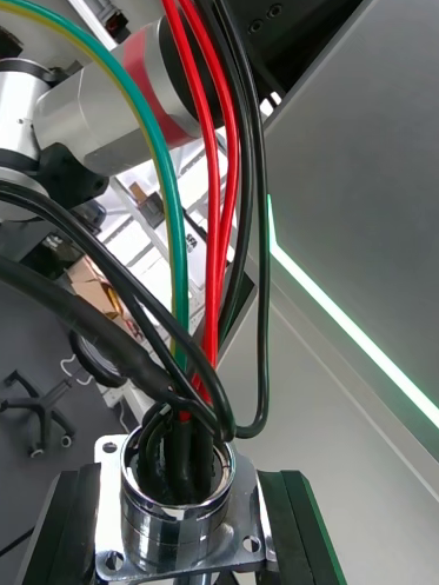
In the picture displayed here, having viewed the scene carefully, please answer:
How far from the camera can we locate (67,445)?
1842 mm

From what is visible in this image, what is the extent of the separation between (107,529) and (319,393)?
0.311 ft

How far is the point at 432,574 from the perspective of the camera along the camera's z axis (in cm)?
14.5

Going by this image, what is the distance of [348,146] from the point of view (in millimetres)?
158

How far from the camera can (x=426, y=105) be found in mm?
144

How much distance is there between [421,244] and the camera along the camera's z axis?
5.48 inches

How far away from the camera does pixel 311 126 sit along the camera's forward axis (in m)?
0.17

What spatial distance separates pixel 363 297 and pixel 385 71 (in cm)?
7.6

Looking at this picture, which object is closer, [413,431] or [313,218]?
[413,431]

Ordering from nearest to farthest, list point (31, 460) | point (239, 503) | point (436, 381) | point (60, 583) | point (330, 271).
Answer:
point (60, 583) → point (239, 503) → point (436, 381) → point (330, 271) → point (31, 460)

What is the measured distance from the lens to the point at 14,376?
1.95 meters

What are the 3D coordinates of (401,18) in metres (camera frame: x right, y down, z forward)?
(0.060, -0.091, 0.152)

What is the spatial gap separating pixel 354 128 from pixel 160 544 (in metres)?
0.14

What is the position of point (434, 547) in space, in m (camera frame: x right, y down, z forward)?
(0.065, 0.078, 0.145)

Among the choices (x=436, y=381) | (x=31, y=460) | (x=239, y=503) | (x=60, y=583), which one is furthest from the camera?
(x=31, y=460)

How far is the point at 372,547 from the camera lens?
0.16 metres

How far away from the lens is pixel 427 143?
142 mm

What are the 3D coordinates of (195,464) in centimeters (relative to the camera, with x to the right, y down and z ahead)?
(-0.5, 3.7, 9.9)

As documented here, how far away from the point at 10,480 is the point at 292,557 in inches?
67.77

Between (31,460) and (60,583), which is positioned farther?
(31,460)

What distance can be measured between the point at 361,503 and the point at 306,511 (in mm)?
73

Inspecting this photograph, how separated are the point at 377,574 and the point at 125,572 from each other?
102 mm

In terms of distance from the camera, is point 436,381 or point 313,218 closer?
point 436,381
